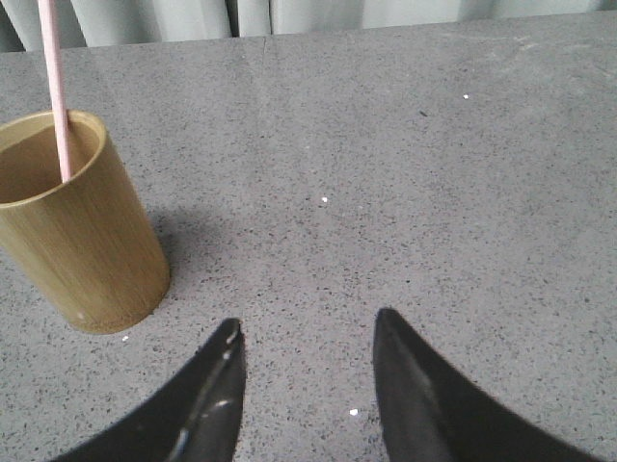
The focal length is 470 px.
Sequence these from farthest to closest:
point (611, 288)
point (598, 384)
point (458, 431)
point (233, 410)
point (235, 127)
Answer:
point (235, 127)
point (611, 288)
point (598, 384)
point (233, 410)
point (458, 431)

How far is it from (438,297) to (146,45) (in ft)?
1.614

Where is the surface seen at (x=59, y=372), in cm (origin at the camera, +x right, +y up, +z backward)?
(-15.9, -9.9, -31.0)

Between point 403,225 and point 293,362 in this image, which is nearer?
point 293,362

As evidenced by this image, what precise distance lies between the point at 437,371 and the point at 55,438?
280 mm

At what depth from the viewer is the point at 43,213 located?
239 millimetres

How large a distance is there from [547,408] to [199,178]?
31.8cm

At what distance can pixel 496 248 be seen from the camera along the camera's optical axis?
13.99 inches

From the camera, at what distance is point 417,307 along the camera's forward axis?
1.070ft

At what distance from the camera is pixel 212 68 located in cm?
56.1

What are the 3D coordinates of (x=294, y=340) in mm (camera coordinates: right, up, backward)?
(-7, -80, -315)

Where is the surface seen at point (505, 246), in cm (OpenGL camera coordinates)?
(14.9, -2.0, -35.6)

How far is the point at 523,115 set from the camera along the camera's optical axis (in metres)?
0.463

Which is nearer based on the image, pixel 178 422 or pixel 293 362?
pixel 178 422

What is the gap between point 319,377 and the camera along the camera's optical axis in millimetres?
297

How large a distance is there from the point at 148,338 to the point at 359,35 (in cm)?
44.8

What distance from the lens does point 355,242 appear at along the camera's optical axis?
0.369m

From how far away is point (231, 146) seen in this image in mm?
460

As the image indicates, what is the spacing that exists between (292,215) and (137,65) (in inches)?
12.69

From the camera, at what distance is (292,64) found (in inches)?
21.95

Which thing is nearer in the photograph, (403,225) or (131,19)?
(403,225)

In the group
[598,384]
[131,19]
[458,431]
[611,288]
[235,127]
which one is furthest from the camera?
[131,19]
